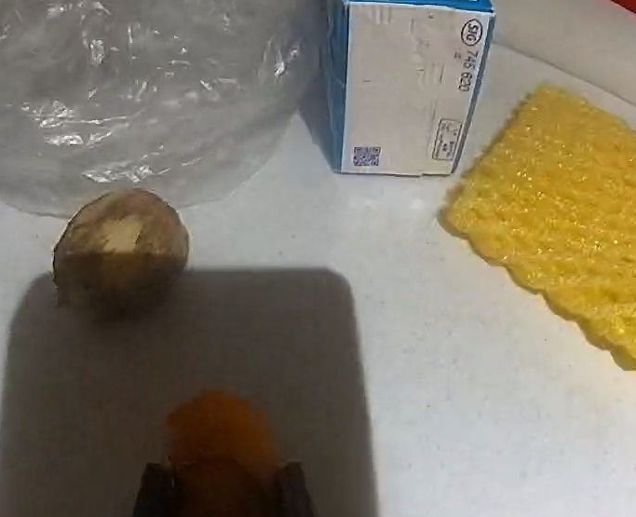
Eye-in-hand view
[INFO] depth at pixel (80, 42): 147 mm
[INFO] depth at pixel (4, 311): 143 mm
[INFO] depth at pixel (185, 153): 157 mm
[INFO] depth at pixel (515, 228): 159 mm
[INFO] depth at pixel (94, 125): 145 mm
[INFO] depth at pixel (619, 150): 181 mm
